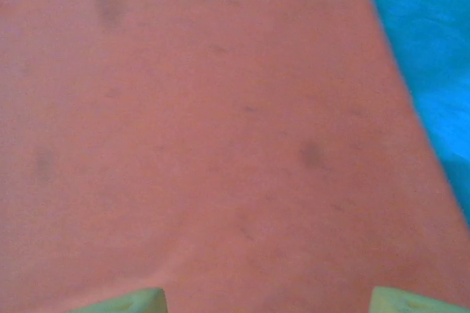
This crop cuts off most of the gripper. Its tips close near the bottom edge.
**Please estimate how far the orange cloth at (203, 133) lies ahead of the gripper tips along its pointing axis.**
About 14cm.

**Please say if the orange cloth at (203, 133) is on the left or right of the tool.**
From what I can see, left.

